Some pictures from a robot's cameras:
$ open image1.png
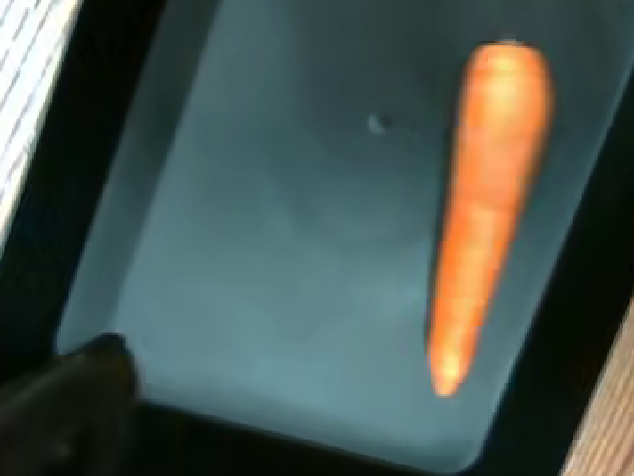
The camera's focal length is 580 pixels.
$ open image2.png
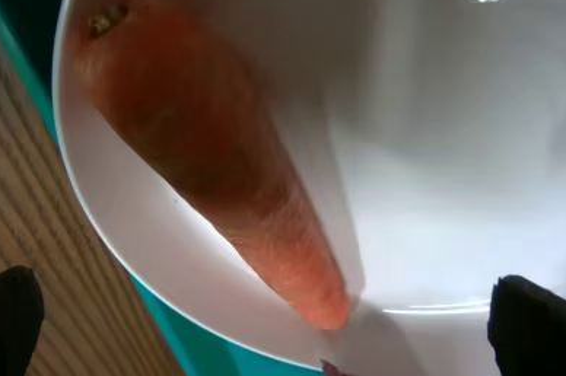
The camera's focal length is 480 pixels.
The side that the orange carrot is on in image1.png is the right.
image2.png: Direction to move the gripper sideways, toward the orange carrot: left.
